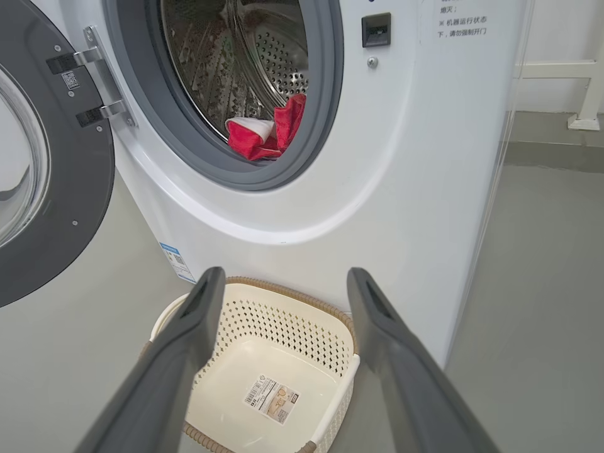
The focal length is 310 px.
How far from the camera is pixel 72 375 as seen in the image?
541 mm

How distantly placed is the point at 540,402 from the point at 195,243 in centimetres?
57.7

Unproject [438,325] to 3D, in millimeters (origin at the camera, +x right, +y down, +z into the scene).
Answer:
(157, 115, 368)

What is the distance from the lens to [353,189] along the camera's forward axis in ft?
1.089

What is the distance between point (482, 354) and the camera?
49.4 cm

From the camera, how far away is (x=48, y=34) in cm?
35.7

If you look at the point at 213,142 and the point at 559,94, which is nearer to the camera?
the point at 213,142

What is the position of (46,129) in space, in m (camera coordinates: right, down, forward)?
(-0.343, -0.130, 0.382)

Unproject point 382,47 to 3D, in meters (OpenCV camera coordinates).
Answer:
(0.063, -0.140, 0.246)

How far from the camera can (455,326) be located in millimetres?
360

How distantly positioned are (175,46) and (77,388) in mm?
613

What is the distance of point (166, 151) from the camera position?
474 mm

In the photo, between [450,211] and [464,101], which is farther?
[450,211]

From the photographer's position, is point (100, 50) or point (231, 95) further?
point (231, 95)

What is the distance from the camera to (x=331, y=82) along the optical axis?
0.921 ft

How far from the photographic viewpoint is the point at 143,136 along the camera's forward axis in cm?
48.1

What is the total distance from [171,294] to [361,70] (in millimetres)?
630

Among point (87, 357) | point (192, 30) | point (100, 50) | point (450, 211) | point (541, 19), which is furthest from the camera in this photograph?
point (541, 19)

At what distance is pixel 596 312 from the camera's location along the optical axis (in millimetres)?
522

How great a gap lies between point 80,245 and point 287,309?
0.351 metres

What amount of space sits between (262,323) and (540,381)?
421 millimetres

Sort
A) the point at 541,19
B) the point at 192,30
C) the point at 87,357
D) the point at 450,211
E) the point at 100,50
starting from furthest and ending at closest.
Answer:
the point at 541,19 > the point at 87,357 > the point at 192,30 > the point at 100,50 > the point at 450,211

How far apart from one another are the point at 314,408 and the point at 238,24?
679mm
